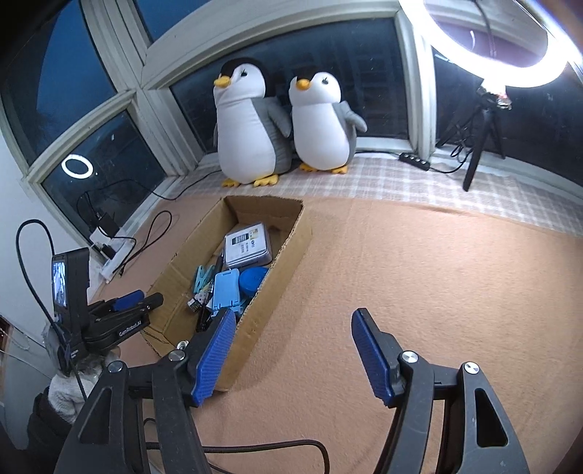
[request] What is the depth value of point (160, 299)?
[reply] Approx. 27.2 centimeters.
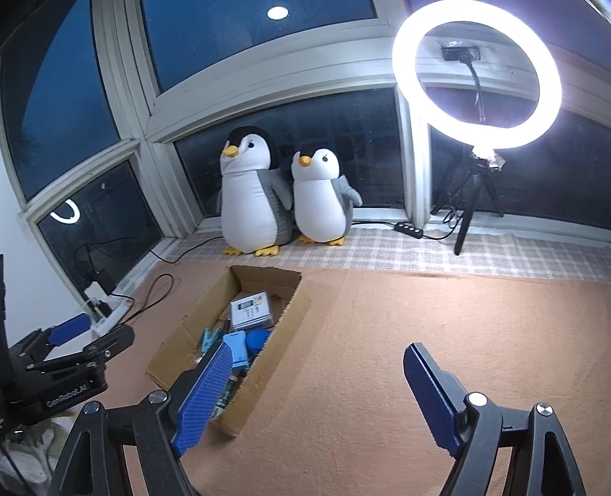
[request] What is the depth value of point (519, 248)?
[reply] Approx. 41.6 centimeters.
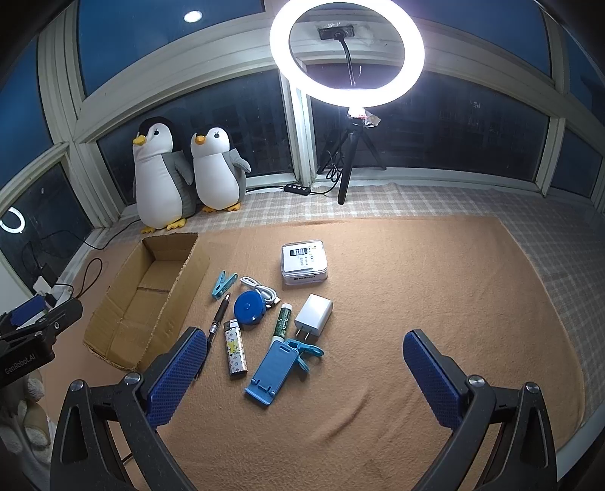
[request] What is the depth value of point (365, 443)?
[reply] Approx. 19.5 centimeters.
